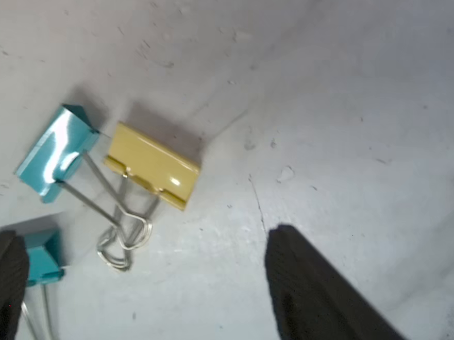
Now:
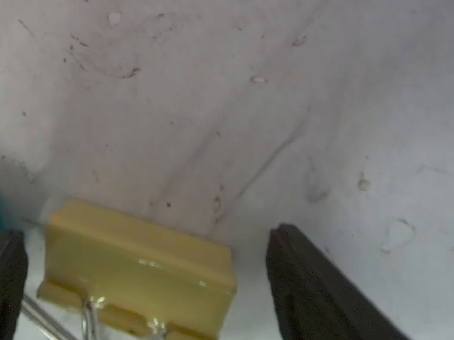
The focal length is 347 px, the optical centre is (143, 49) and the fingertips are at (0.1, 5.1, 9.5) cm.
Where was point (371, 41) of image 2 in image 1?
[288, 75]
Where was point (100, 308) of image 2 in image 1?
[131, 176]
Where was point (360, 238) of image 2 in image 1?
[268, 172]
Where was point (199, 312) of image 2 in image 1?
[179, 186]
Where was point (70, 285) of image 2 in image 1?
[118, 160]
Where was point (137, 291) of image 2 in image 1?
[151, 170]
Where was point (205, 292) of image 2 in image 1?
[184, 175]
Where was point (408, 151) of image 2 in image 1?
[296, 132]
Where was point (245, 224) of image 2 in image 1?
[212, 154]
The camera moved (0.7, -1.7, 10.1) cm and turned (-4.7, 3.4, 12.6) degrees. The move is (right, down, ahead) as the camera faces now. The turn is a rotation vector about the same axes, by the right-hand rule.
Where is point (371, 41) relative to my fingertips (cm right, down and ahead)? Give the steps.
Match in image 1: (288, 75)
Lens distortion: small
Corrected for the turn = (288, 75) rotated by (4.7, -3.4, -12.6) degrees = (264, 17)
Shift in x = 264 - 371 = -107 px
Pixels from centre = 264 - 143 = 121 px
Depth = (focal length · move right - pixels from centre · move ahead) / shift = (347 · 0.7 - 121 · 10.1) / (-107) = (242.9 - 1222.1) / (-107) = -979.2 / (-107) = 9.2 cm
Right of the camera = (x - centre x) · depth / focal length = (371 - 143) · 9.2 / 347 = 6.0 cm
Down from the camera = (y - centre y) · depth / focal length = (41 - 49) · 9.2 / 347 = -0.2 cm
From the fingertips = (right, down, depth) - fingertips = (6.0, -0.2, 9.2) - (0.1, 5.1, 9.5) = (5.9, -5.3, -0.3) cm
If I closed now, would that point be between the fingertips? no
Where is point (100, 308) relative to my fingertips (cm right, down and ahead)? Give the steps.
Match in image 1: (131, 176)
Lens distortion: small
Corrected for the turn = (131, 176) rotated by (4.7, -3.4, -12.6) degrees = (135, 147)
Shift in y = 147 - 308 = -161 px
Pixels from centre = 147 - 49 = 98 px
Depth = (focal length · move down - pixels from centre · move ahead) / shift = (347 · (-1.7) - 98 · 10.1) / (-161) = (-589.9 - 989.8) / (-161) = -1579.7 / (-161) = 9.8 cm
Right of the camera ≈ -1.2 cm
Down from the camera ≈ 6.8 cm
From the fingertips = (right, down, depth) - fingertips = (-1.2, 6.8, 9.8) - (0.1, 5.1, 9.5) = (-1.3, 1.7, 0.3) cm
If I closed now, would that point be between the fingertips? maybe
